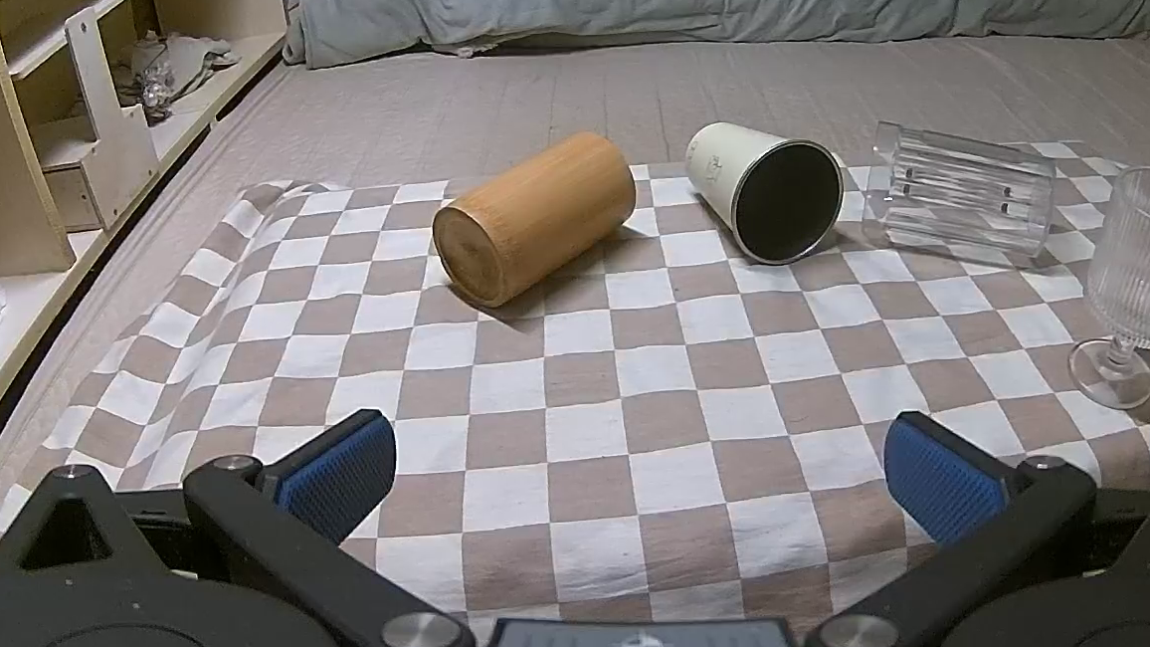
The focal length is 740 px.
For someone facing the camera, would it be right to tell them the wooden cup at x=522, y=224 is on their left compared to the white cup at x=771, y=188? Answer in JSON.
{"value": "no"}

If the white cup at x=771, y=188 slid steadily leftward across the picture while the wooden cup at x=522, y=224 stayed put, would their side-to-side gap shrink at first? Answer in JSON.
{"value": "yes"}

